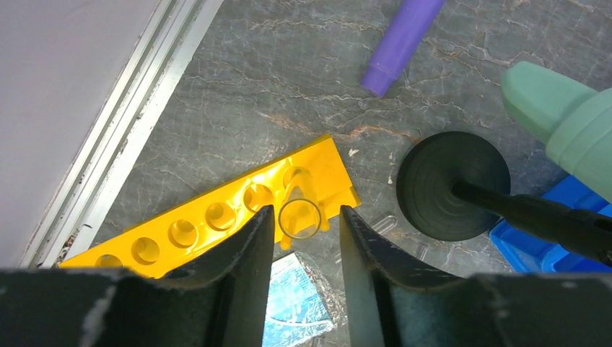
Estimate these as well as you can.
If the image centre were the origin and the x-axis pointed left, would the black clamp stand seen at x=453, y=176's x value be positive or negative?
negative
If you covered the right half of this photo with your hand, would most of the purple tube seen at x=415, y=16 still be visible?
no
